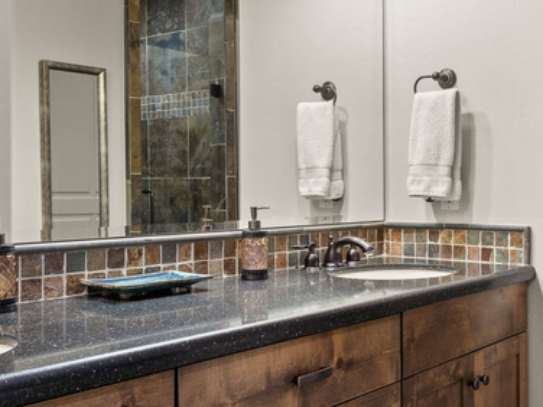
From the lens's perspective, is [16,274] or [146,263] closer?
[16,274]

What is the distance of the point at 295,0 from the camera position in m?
2.43

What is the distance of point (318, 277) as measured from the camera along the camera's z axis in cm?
213

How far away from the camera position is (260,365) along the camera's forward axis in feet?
4.45

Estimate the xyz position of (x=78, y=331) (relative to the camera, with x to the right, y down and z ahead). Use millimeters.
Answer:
(-320, 217, 1329)

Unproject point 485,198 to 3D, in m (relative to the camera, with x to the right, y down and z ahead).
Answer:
(0.69, -0.02, 2.32)

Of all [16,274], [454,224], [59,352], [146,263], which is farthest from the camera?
[454,224]

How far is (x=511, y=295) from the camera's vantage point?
2.13 meters

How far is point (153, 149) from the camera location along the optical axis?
2.00 m

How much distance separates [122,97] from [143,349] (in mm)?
924

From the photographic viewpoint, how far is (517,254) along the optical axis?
7.31ft

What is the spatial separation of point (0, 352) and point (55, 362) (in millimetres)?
171

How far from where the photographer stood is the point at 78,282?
1.79 m

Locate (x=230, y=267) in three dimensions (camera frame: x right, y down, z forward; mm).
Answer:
(-107, 183, 2165)

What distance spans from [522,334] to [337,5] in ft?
4.08

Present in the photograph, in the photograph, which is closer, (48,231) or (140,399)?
(140,399)

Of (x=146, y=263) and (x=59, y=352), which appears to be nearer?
(x=59, y=352)

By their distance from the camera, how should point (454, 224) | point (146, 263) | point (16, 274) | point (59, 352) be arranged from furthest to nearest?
point (454, 224)
point (146, 263)
point (16, 274)
point (59, 352)

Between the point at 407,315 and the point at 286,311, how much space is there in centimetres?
38

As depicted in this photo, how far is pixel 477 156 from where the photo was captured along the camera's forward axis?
7.64 feet

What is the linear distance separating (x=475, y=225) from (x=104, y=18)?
1265 mm

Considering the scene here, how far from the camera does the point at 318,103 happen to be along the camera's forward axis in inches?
98.0

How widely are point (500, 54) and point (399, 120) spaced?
1.41 ft
